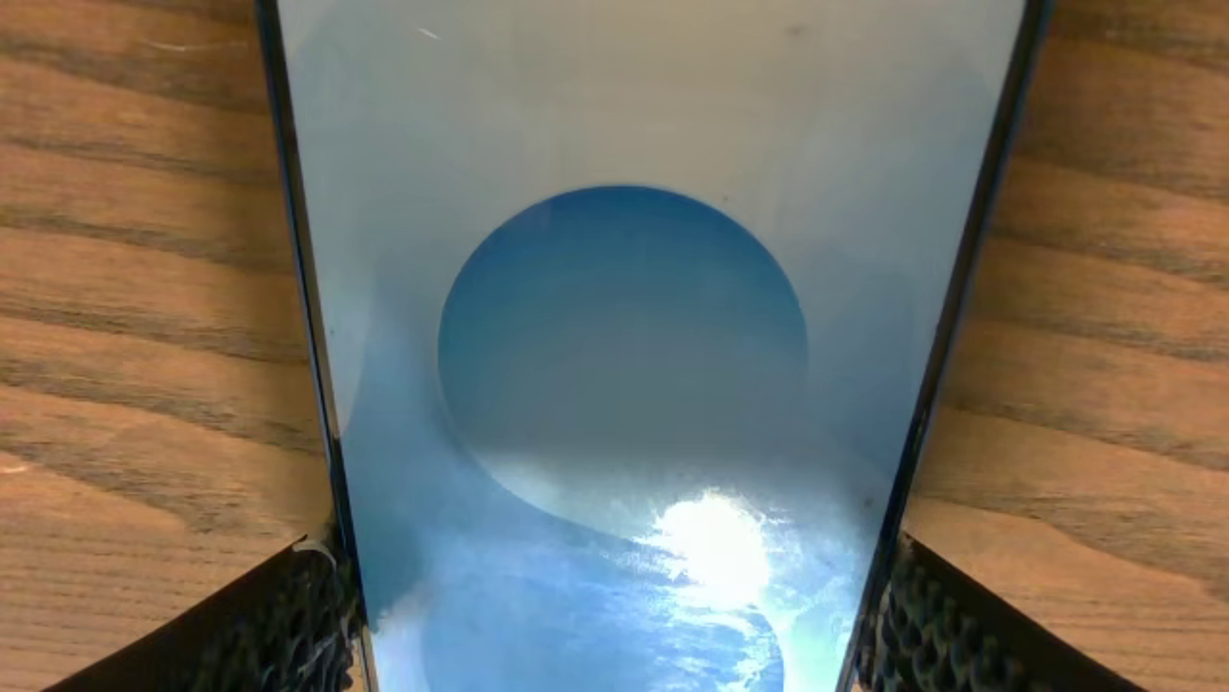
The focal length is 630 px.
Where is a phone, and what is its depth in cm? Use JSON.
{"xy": [638, 195], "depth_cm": 7.0}
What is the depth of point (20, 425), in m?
0.088
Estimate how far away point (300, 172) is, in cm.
7.2
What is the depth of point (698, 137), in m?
0.068
